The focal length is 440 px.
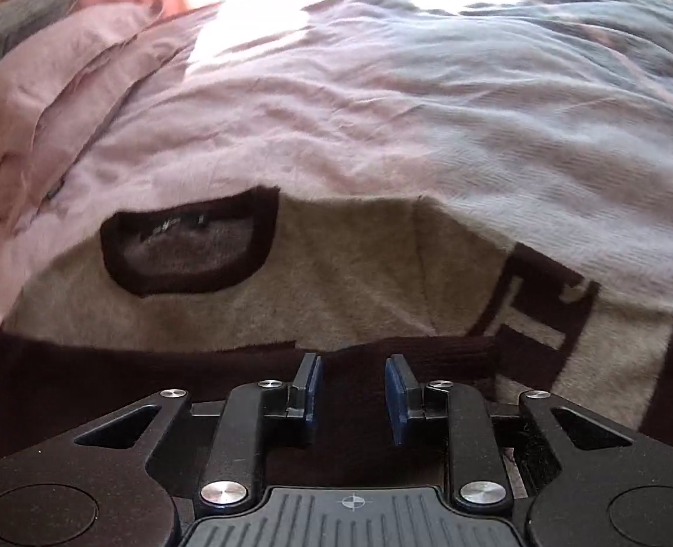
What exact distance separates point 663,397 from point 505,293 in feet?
0.308

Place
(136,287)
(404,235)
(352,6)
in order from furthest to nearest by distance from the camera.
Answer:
1. (352,6)
2. (136,287)
3. (404,235)

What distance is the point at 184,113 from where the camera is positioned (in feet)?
1.600

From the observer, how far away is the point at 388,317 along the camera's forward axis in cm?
22.3

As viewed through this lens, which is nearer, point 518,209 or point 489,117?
point 518,209

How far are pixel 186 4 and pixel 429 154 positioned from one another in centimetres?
140.9

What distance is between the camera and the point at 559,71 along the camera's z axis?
356mm

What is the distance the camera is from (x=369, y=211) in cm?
25.6

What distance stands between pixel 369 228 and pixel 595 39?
408mm

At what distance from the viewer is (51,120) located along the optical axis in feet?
1.545

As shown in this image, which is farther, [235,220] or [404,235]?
[235,220]

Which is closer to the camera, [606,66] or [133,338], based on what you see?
[133,338]

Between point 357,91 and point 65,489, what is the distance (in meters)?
0.429

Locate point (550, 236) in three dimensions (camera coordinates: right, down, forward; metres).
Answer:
(0.123, -0.020, 0.231)

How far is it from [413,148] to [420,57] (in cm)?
18.0

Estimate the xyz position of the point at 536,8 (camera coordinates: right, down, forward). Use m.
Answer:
(0.282, -0.374, 0.497)

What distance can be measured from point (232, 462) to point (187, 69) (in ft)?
2.345

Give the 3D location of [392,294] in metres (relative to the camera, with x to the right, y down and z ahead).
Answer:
(0.030, 0.011, 0.232)

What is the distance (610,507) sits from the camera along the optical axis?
0.048m

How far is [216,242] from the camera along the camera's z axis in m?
0.289

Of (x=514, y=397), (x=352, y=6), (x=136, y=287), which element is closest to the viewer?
(x=514, y=397)

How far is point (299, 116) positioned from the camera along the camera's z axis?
1.343 feet

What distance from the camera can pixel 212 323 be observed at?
10.02 inches
